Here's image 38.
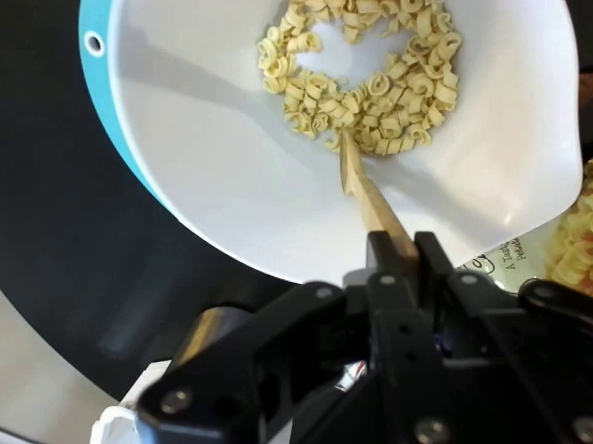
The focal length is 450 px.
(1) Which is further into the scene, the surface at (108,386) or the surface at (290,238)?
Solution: The surface at (108,386)
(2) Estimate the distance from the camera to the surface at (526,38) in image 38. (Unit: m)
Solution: Roughly 0.262 m
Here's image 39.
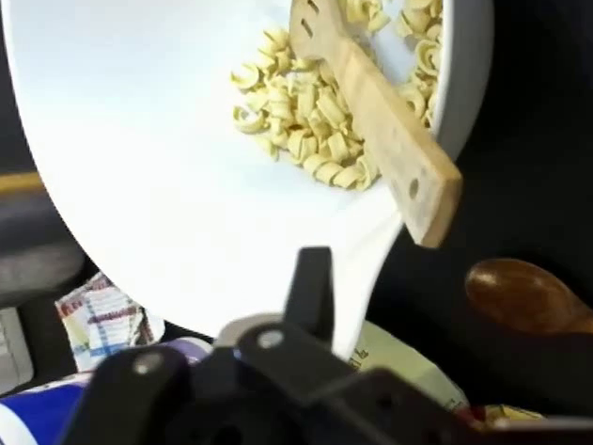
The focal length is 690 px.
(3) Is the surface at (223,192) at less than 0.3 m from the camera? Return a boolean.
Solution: False
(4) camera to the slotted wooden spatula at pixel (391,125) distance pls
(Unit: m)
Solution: Roughly 0.246 m
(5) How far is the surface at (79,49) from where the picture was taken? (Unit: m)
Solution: Roughly 0.421 m
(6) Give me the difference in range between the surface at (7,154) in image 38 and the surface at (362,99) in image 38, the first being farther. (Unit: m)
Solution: Roughly 0.174 m
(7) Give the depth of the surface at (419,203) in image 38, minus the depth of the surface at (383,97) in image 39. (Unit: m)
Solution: 0.125 m
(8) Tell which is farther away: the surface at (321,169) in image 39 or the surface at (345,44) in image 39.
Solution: The surface at (321,169) in image 39
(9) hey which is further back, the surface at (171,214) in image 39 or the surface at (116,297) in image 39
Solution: The surface at (116,297) in image 39
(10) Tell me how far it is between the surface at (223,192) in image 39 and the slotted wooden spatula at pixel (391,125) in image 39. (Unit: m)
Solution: Roughly 0.204 m
